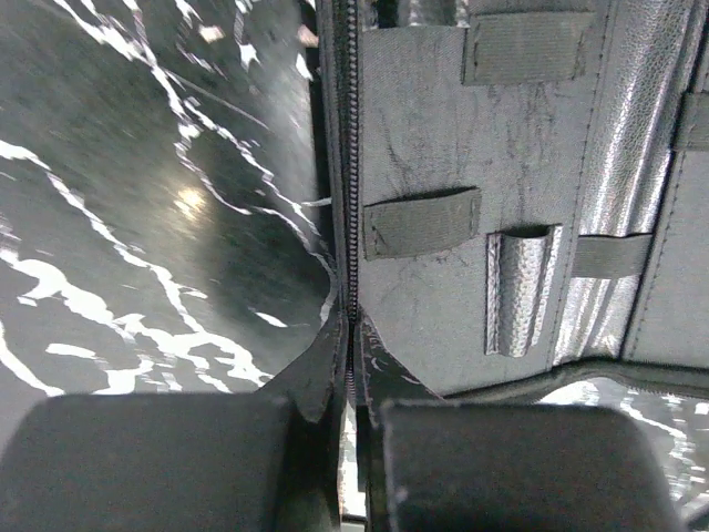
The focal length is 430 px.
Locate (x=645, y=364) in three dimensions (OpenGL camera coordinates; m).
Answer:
(0.129, -0.042, -0.191)

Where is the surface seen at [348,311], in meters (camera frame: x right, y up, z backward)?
(-0.003, -0.015, -0.150)

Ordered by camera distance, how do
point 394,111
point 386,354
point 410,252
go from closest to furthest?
1. point 386,354
2. point 394,111
3. point 410,252

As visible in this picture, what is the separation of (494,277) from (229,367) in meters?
0.11

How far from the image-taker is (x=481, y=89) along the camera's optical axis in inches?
5.13

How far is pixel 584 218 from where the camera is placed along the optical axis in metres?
0.16

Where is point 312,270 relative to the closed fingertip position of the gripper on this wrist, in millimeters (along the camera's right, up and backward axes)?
(-13, 19, -5)

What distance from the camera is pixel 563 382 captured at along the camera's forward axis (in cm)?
19.2

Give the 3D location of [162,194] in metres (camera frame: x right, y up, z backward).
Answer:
(-0.060, 0.023, -0.133)

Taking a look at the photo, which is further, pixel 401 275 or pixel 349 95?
pixel 401 275

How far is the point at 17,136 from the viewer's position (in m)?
0.12

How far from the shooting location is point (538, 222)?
15.7 centimetres

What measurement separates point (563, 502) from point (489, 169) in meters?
0.13

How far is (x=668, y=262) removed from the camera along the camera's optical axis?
6.66 inches

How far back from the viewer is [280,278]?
15.3cm

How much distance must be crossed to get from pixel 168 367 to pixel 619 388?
20.3 centimetres

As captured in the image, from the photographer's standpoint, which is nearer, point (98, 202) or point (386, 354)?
point (386, 354)

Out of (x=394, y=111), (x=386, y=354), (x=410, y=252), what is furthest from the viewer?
(x=410, y=252)

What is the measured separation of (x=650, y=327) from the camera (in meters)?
0.18

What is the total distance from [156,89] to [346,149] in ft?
0.18

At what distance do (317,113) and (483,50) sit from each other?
52 millimetres

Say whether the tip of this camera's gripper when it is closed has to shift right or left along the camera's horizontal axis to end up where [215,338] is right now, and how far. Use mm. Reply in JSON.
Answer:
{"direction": "left", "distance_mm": 50}

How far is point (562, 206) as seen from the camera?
156 millimetres

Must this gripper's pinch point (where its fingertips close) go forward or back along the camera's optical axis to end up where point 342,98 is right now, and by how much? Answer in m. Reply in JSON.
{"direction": "back", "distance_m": 0.026}

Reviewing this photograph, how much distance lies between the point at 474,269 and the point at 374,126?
66 mm

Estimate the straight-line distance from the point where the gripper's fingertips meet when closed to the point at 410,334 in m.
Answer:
0.03

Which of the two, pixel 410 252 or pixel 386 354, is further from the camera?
pixel 410 252
